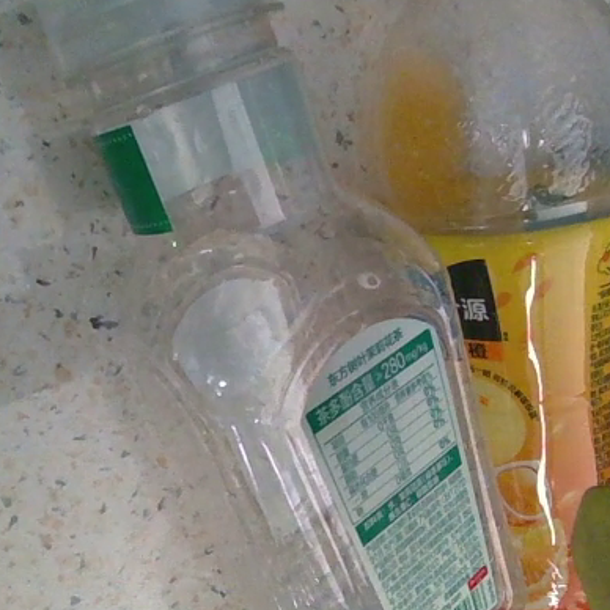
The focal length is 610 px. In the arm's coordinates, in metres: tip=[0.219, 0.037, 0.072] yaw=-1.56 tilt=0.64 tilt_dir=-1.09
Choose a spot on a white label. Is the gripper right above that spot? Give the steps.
White label: at (379, 420)
Where the gripper would land: (236, 485)
Offset right in the picture ≈ 0.025 m
Offset up in the picture ≈ 0.008 m
Picture right, in the arm's axes = (cos(yaw), sin(yaw)) = (cos(-1.56), sin(-1.56)) = (0.011, -1.000)
Picture up, in the arm's axes = (-sin(yaw), cos(yaw)) = (1.000, 0.011)
Move = offset right × picture right + offset up × picture up = 0.025 × (0.011, -1.000) + 0.008 × (1.000, 0.011) = (0.008, -0.025) m
New position = tip + move = (0.219, 0.037) + (0.008, -0.025) = (0.227, 0.012) m
Length of the move = √(0.008² + (-0.025)²) = 0.026 m
Lined up (within 0.02 m)? 0.026 ≥ 0.02, so no
